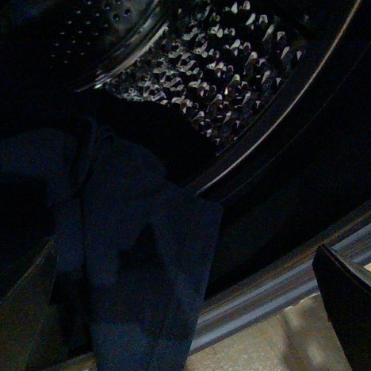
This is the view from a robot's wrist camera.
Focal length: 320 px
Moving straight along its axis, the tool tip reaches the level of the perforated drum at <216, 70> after 37.3 centimetres.
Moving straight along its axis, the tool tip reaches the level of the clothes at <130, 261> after 8.3 centimetres.
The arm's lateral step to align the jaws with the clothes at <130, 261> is 2.5 centimetres left.
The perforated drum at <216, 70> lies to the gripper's right.
